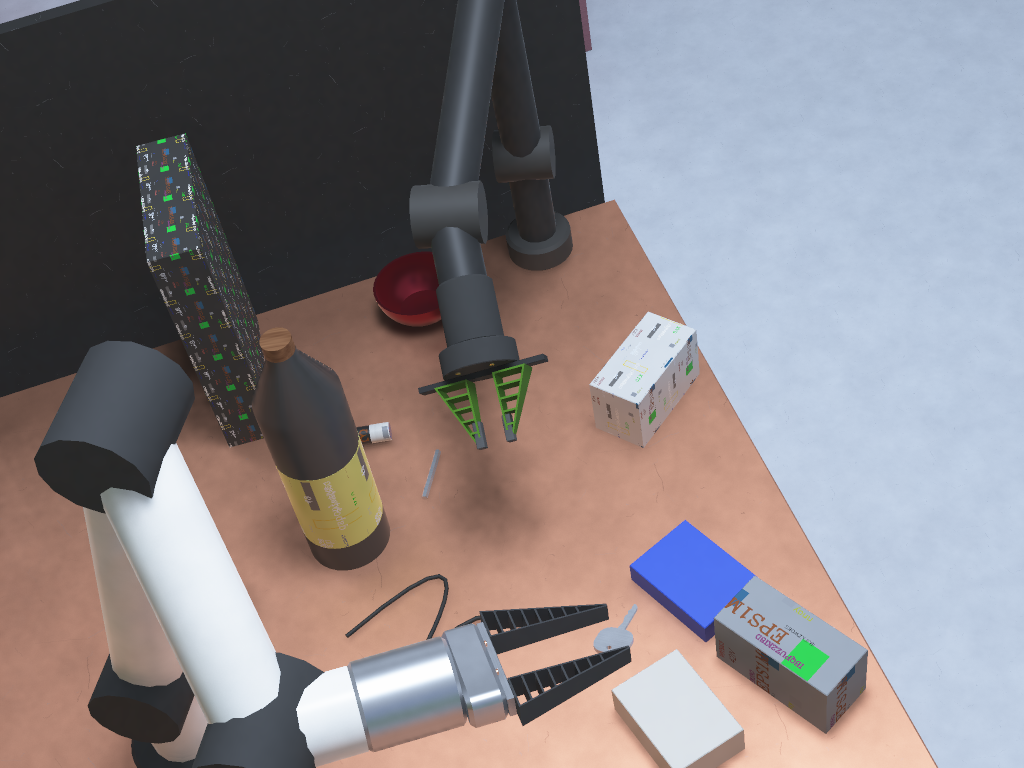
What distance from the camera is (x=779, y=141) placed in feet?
9.598

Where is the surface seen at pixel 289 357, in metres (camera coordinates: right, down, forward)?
(-0.205, -0.024, 1.386)

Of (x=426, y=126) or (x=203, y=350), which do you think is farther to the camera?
(x=426, y=126)

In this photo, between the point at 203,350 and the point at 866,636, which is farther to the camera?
the point at 866,636

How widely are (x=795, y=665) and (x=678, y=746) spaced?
5.05 inches

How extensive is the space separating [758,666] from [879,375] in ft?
3.938

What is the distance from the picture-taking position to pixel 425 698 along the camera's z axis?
3.585ft

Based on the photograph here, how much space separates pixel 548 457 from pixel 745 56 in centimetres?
171.4

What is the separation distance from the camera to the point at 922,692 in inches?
83.02

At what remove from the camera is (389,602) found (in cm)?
154.4

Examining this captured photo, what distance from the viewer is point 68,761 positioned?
1479 mm

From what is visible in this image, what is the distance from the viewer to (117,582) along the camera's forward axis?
1.179m

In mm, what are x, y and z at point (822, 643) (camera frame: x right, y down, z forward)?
(282, 236, 1366)

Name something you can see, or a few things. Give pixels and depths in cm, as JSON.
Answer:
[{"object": "key", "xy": [615, 635], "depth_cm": 114.8}, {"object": "box", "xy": [690, 577], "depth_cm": 148.5}]

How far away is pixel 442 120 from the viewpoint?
4.827ft

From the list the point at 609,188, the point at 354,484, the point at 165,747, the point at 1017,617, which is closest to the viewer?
the point at 165,747

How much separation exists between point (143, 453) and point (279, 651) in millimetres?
545

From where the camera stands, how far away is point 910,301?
260.0cm
